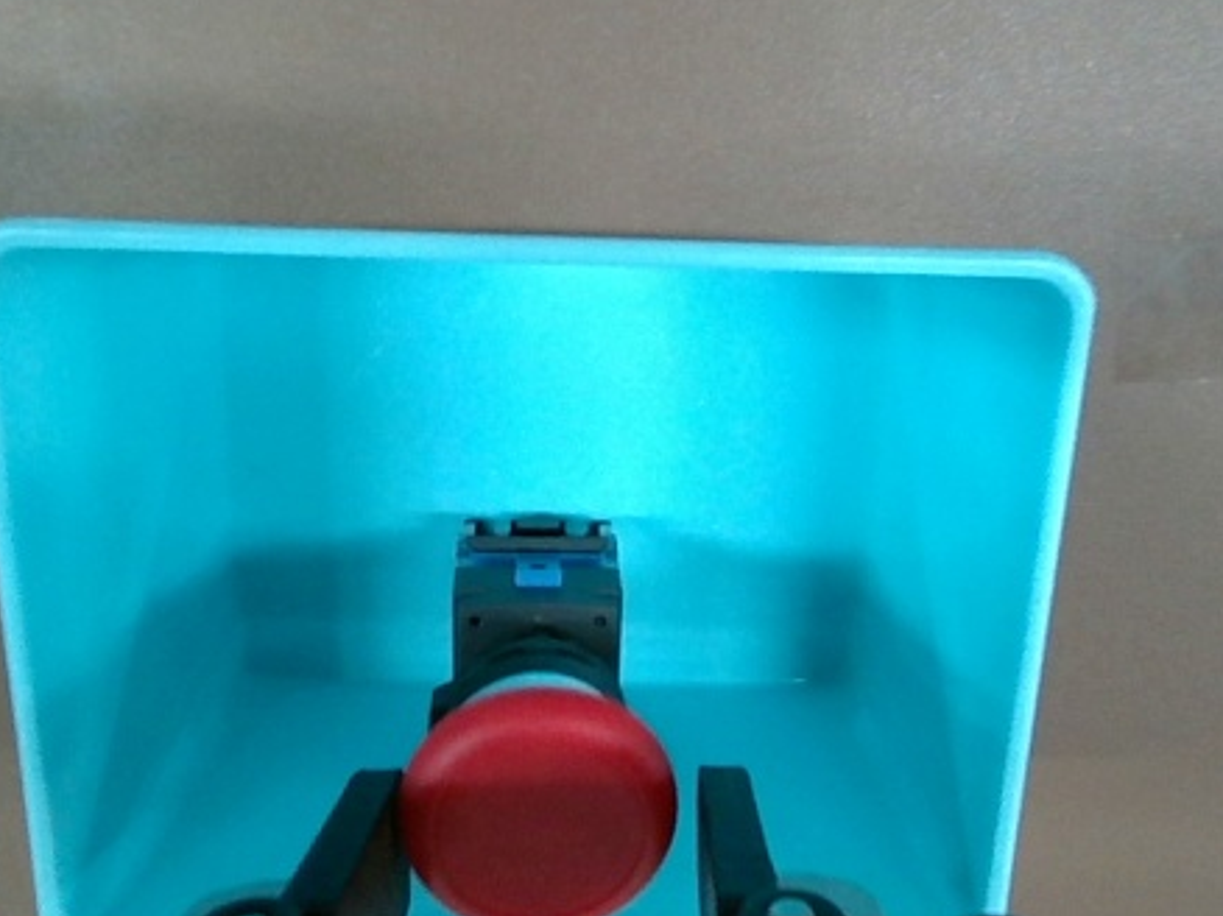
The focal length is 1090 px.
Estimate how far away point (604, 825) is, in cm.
14.7
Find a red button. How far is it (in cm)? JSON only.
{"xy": [540, 805], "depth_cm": 14.6}
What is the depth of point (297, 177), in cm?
19.9
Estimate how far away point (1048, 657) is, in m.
0.23
